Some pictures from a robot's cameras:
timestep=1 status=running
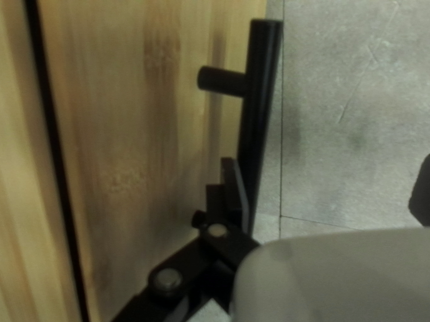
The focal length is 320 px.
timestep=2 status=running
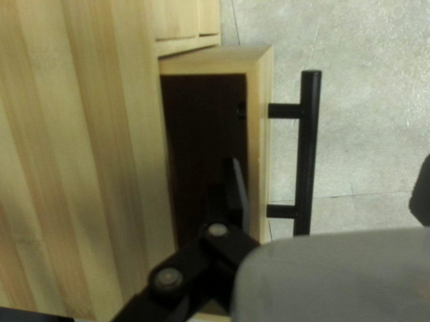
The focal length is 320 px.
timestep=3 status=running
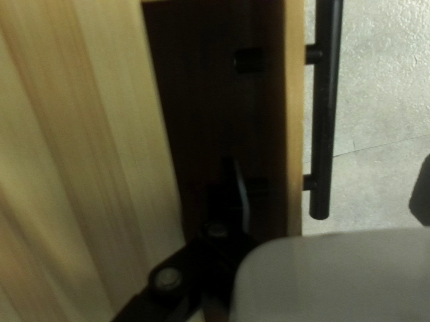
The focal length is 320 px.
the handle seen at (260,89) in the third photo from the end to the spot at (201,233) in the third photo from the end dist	56 millimetres
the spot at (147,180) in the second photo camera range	157 millimetres
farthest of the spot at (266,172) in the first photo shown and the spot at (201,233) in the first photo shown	The spot at (266,172) in the first photo shown
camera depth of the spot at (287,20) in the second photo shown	266 millimetres
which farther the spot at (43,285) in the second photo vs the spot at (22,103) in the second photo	The spot at (43,285) in the second photo
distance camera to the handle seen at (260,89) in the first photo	119 millimetres
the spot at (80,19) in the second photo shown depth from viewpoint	134 millimetres
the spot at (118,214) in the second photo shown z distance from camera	168 millimetres
